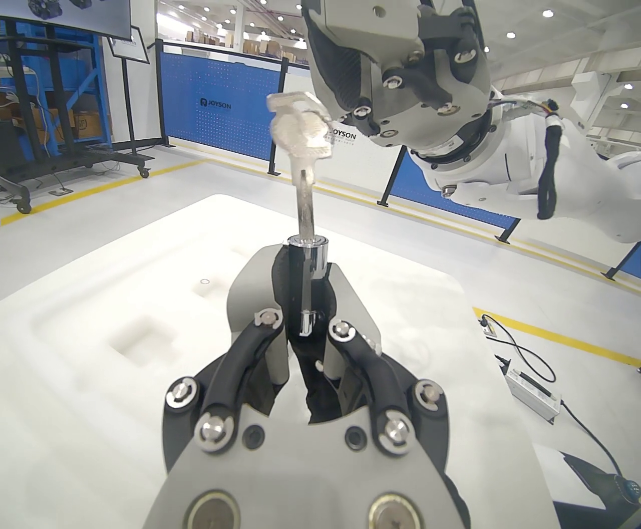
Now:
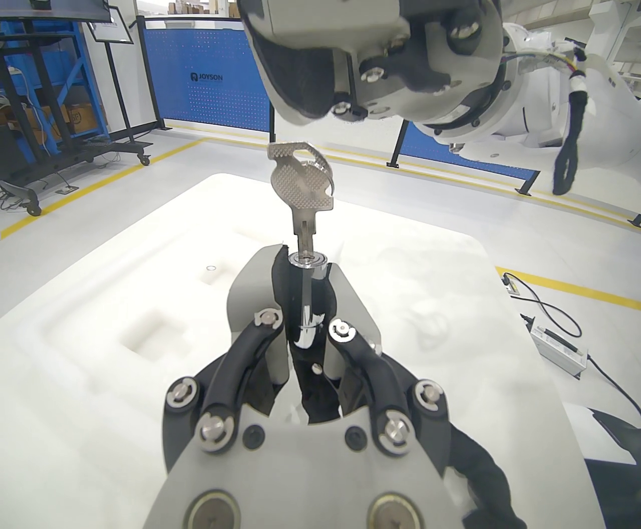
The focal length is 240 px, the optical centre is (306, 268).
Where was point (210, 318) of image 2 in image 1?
[200, 330]
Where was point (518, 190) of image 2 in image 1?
[497, 237]
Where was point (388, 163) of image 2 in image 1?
[379, 201]
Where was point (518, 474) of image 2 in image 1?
[485, 504]
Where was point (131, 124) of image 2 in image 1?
[135, 137]
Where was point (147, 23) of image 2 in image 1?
[165, 46]
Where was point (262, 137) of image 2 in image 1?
[262, 164]
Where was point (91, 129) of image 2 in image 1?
[95, 137]
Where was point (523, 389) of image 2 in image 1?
[493, 423]
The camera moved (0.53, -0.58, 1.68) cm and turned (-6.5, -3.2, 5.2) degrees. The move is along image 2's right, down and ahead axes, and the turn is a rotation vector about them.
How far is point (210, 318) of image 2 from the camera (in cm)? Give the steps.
Same point in image 1: (200, 330)
Lens distortion: small
With the camera's turn undone = (200, 330) rotated by (6.5, 3.2, -5.2) degrees = (222, 309)
Parallax in x = 222 - 210 = 12 px
Pixels from centre = 222 - 306 = -84 px
Depth = (focal length * move right - pixels from centre * move ahead) / parallax = (240 * 0.53 - (-84) * 1.68) / 12 = (127.2 - (-141.12)) / 12 = 268.32 / 12 = 22.4 cm
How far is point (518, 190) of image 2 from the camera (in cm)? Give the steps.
Same point in image 1: (497, 237)
Lens distortion: too large to triangulate
Depth by eye: about 243.9 cm
